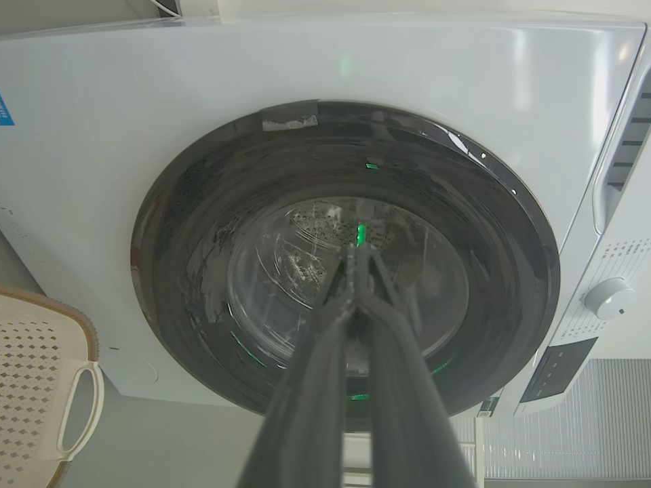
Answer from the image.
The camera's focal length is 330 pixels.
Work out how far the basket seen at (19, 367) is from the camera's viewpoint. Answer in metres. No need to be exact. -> about 0.47 m
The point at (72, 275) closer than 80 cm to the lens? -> yes
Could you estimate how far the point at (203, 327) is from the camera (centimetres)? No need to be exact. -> about 45 cm
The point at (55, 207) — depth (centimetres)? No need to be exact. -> about 43 cm
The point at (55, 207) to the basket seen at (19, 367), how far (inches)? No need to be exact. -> about 9 in
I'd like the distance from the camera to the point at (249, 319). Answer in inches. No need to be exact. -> about 18 in
